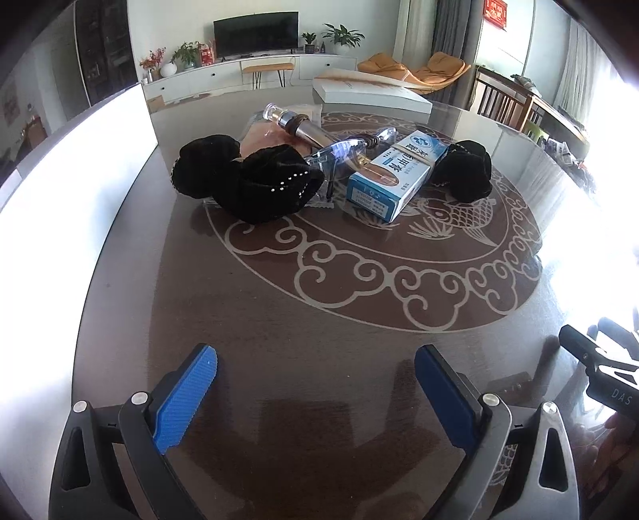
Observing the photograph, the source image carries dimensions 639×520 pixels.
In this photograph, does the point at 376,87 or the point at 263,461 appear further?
the point at 376,87

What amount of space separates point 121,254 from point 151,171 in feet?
0.416

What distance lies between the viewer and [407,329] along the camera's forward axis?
0.126m

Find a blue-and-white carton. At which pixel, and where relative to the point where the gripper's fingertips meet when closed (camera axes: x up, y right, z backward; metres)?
[395, 176], offset (0.113, 0.064, -0.039)

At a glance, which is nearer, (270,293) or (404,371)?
(404,371)

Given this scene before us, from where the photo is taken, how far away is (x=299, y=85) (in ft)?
6.678

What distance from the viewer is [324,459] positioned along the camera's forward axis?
90 millimetres

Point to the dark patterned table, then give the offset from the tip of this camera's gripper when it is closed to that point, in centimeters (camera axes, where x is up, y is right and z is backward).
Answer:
[320,304], offset (2.1, 0.4, -0.3)

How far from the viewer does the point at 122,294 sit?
133 millimetres

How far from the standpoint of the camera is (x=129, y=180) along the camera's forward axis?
19.7 cm

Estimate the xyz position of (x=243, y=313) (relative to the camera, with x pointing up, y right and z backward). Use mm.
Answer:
(-19, -38, -130)

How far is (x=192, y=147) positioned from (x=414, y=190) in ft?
0.568

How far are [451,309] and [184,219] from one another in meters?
0.199

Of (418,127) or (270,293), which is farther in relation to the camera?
(418,127)

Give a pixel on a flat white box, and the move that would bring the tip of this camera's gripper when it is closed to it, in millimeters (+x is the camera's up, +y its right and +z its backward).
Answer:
[368, 94], offset (353, 95, -200)

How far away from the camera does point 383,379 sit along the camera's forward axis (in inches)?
4.39

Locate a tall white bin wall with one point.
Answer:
(60, 240)

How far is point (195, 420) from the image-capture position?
96 mm

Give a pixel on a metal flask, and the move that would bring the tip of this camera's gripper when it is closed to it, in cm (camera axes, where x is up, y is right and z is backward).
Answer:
(304,128), offset (17.9, -0.8, -7.5)

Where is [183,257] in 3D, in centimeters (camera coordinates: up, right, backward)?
(1.5, -8.8, -15.1)

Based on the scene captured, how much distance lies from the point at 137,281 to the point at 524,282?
0.293 meters

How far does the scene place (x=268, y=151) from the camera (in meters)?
0.142
